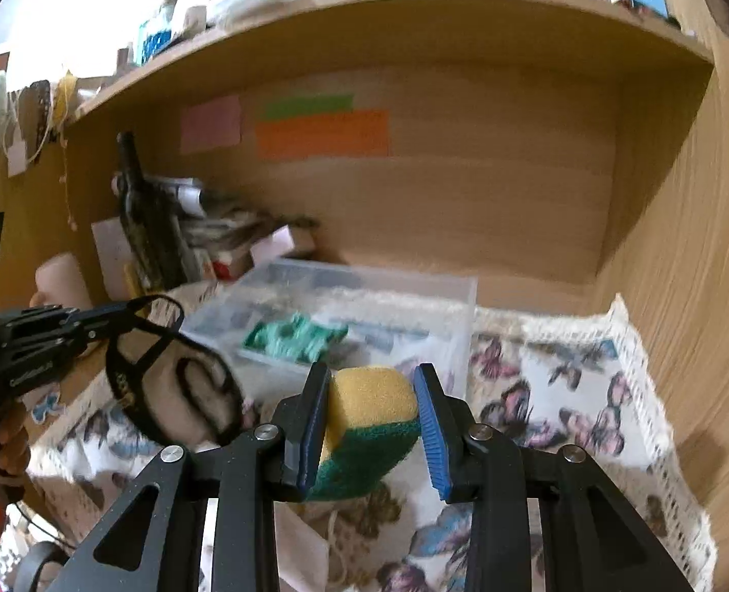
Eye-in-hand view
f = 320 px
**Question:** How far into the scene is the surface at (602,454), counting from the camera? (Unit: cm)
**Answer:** approx. 18.9 centimetres

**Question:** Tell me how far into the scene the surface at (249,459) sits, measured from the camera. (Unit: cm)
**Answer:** approx. 6.6 centimetres

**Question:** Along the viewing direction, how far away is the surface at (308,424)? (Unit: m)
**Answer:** approx. 0.083 metres

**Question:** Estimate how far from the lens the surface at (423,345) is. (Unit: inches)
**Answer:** approx. 13.4 inches

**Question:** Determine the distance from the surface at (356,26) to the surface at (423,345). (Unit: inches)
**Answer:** approx. 12.8 inches

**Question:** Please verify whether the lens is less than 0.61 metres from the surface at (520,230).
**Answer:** yes

